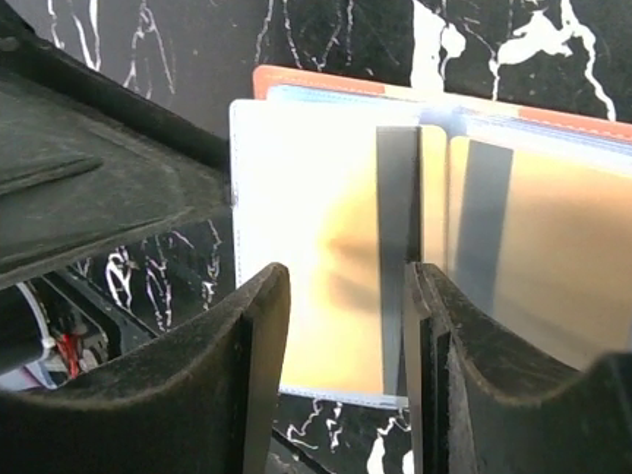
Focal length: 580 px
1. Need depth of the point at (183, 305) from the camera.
30.2 cm
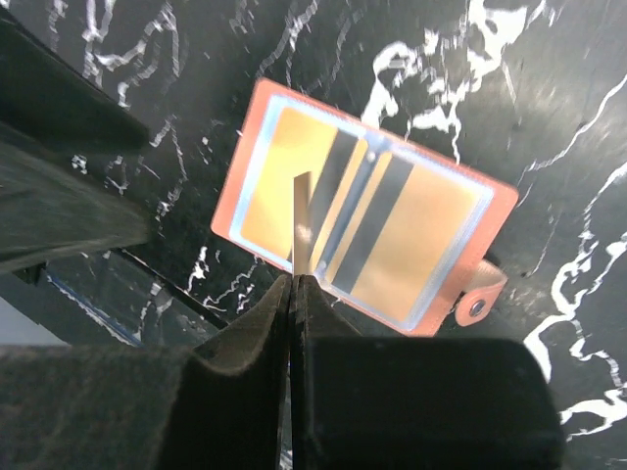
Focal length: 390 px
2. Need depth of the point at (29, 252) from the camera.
11.8 cm
